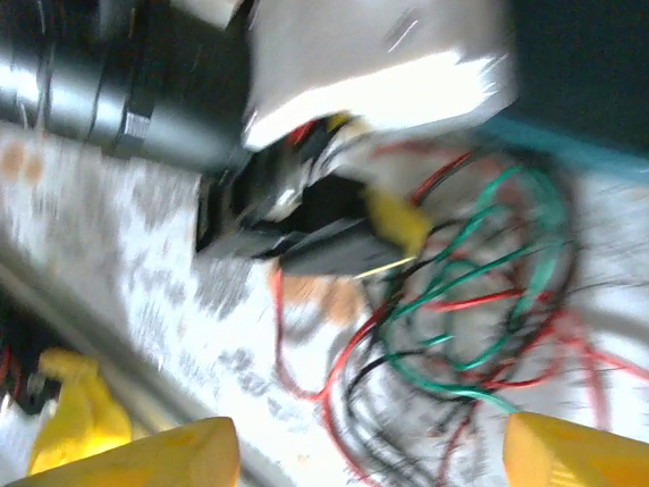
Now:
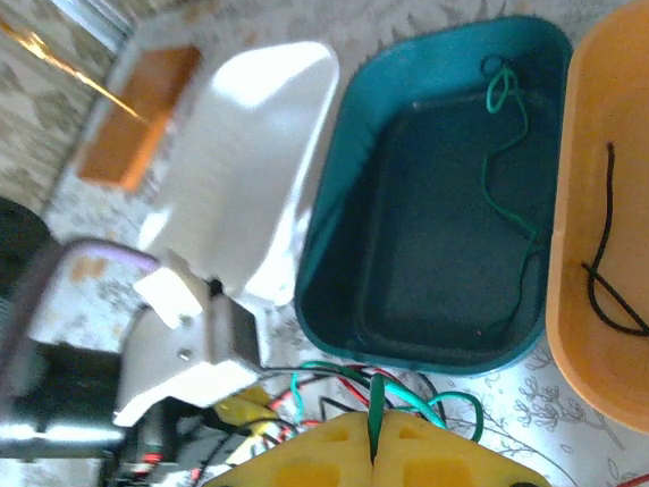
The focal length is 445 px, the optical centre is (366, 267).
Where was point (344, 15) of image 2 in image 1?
out of view
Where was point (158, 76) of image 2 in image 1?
out of view
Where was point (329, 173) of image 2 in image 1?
out of view
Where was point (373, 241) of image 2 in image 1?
out of view
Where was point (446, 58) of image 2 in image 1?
out of view
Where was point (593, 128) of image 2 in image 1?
out of view
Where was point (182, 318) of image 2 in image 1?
out of view
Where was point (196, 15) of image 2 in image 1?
out of view
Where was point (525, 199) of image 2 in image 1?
out of view
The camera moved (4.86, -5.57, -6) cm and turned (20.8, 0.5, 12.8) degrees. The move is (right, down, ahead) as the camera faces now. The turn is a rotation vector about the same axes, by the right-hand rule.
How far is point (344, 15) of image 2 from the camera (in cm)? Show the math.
Same point in image 1: out of view, so can't triangulate
Depth by eye ≈ 48.5 cm
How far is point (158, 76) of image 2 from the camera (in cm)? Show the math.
Same point in image 1: out of view, so can't triangulate
Depth by eye ≈ 59.3 cm
